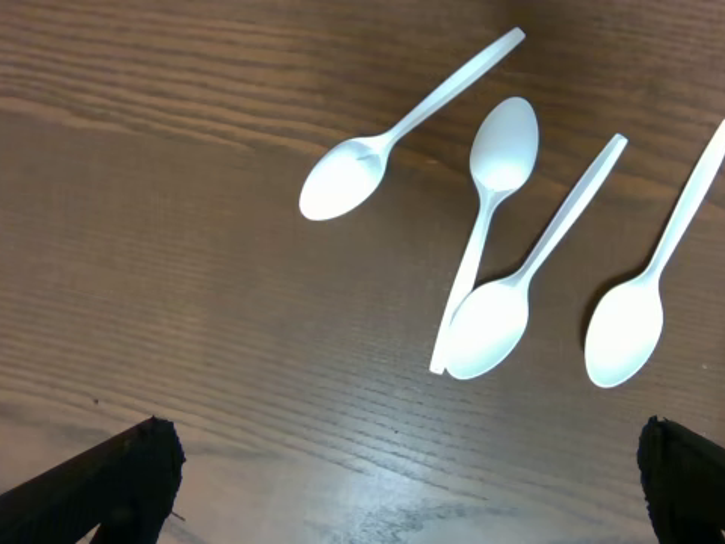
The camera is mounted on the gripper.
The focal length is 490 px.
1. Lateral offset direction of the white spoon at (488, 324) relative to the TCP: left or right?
From what I can see, right.
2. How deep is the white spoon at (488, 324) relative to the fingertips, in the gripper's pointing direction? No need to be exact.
Looks like 7 in.
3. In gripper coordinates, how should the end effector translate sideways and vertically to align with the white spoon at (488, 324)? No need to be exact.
The gripper should go 2 in right and 3 in down.
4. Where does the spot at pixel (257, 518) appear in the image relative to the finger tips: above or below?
The spot at pixel (257, 518) appears below the finger tips in the image.
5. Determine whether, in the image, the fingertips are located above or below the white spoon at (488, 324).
In the image, the fingertips are below the white spoon at (488, 324).
